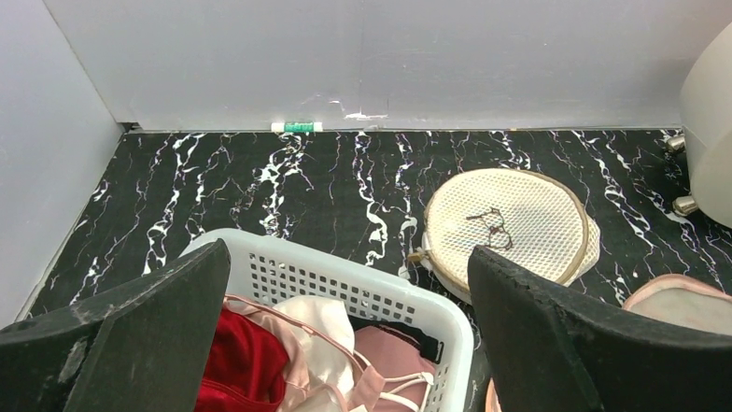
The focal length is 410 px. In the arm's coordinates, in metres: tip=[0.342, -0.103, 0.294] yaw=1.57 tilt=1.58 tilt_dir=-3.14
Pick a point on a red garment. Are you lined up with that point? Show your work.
Red garment: pixel (241, 389)
Where the gripper would land if lowered straight down: (350, 400)
Offset right in the image ≈ -0.088 m
Offset up in the image ≈ 0.015 m
Image right, in the arm's axes = (cos(yaw), sin(yaw)) = (cos(1.57), sin(1.57)) = (0.001, 1.000)
Image up, in the arm's axes = (-sin(yaw), cos(yaw)) = (-1.000, 0.001)
Move = offset right × image right + offset up × image up = -0.088 × (0.001, 1.000) + 0.015 × (-1.000, 0.001) = (-0.015, -0.088) m
Goal = tip + move = (0.342, -0.103) + (-0.015, -0.088) = (0.327, -0.191) m
Length of the move = √((-0.015)² + (-0.088)²) = 0.089 m
Lined up (within 0.02 m)? 0.089 ≥ 0.02, so no
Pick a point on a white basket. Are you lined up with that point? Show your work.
White basket: pixel (280, 271)
Where the gripper would land if lowered straight down: (350, 400)
Offset right in the image ≈ -0.067 m
Offset up in the image ≈ 0.116 m
Image right, in the arm's axes = (cos(yaw), sin(yaw)) = (cos(1.57), sin(1.57)) = (0.001, 1.000)
Image up, in the arm's axes = (-sin(yaw), cos(yaw)) = (-1.000, 0.001)
Move = offset right × image right + offset up × image up = -0.067 × (0.001, 1.000) + 0.116 × (-1.000, 0.001) = (-0.116, -0.067) m
Goal = tip + move = (0.342, -0.103) + (-0.116, -0.067) = (0.226, -0.170) m
Length of the move = √((-0.116)² + (-0.067)²) = 0.134 m
Lined up (within 0.02 m)? 0.134 ≥ 0.02, so no
